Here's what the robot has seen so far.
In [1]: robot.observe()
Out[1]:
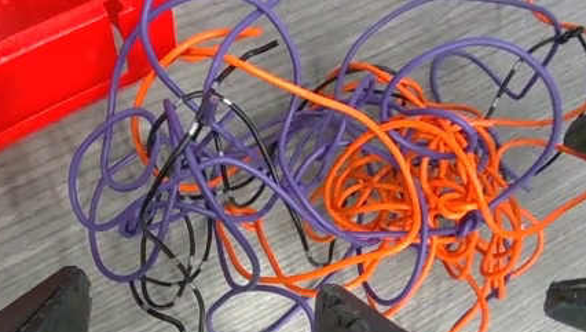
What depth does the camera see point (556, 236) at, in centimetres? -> 26.2
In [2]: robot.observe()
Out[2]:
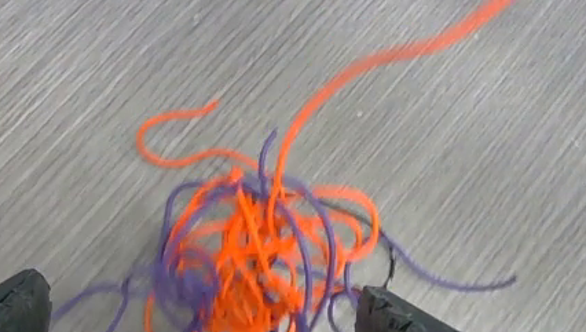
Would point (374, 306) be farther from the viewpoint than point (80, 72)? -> No
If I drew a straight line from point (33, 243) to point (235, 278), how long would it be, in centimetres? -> 8.1
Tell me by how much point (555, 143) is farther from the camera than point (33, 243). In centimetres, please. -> 7.0
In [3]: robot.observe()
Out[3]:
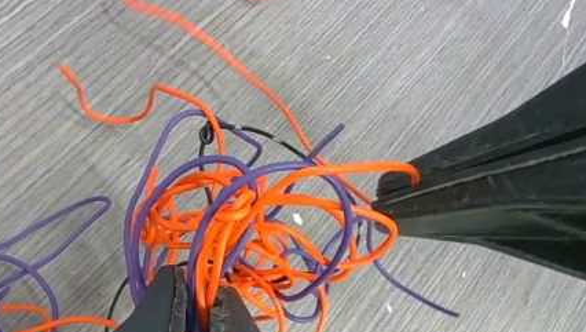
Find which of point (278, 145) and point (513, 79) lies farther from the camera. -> point (513, 79)
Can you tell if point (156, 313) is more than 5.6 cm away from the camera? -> Yes
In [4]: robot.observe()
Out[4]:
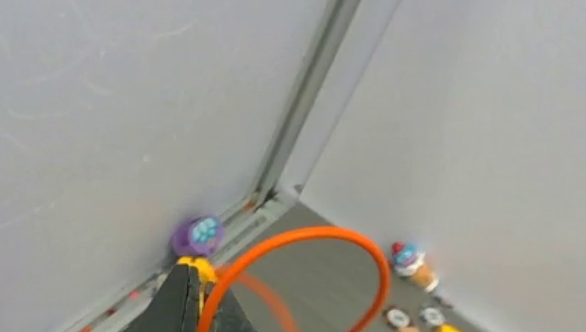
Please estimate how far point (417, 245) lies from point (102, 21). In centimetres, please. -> 55.4
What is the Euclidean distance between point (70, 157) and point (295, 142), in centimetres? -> 44.0
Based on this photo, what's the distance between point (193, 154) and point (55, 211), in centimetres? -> 19.8
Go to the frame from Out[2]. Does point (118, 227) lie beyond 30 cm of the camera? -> No
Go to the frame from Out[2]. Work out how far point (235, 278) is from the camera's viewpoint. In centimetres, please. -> 23.6
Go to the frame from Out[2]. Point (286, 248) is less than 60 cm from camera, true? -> Yes
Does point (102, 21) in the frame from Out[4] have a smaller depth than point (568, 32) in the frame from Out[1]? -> No
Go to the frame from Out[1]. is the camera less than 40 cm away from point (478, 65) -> Yes
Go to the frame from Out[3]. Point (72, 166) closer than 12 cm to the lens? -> No
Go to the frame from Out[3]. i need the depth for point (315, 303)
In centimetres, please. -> 26.1
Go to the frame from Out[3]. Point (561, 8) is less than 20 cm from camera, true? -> No
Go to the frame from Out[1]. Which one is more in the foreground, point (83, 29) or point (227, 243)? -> point (83, 29)
